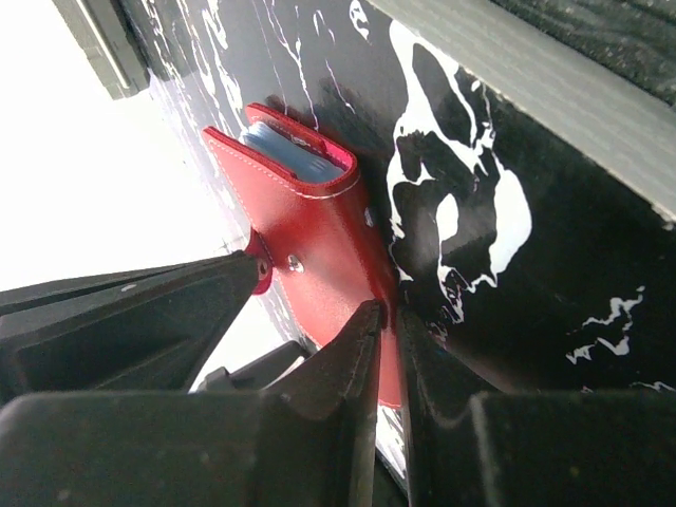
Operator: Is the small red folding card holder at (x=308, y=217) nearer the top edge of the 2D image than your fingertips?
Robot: yes
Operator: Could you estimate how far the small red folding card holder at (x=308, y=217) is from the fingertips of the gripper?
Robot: ~1.6in
